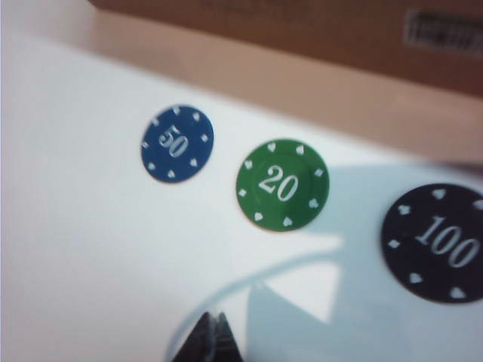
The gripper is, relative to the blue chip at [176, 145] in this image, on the right.
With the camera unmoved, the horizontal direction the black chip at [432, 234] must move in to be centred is left.
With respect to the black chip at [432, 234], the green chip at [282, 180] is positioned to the left in the frame.
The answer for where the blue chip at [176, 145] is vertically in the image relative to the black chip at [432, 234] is up.
